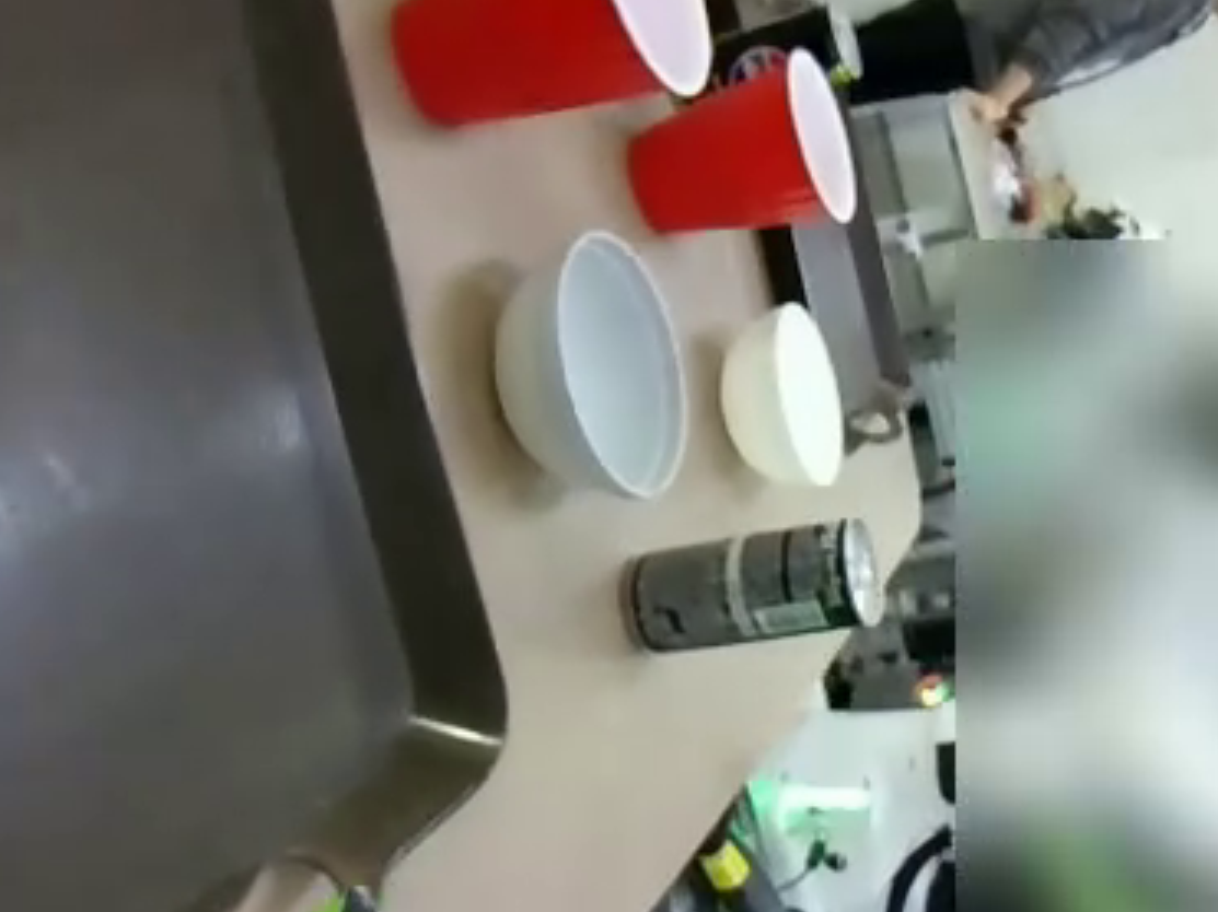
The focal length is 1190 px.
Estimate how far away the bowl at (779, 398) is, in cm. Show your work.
Real span ≈ 9.6 cm
Edges: (781, 310), (781, 480)
Apparent span = 480 - 310 = 170 px
Distance = focal length · real span / apparent span = 1190 · 9.6 / 170 = 67.2 cm
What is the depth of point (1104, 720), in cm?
10.3
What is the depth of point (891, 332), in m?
1.000
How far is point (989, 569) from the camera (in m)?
0.110
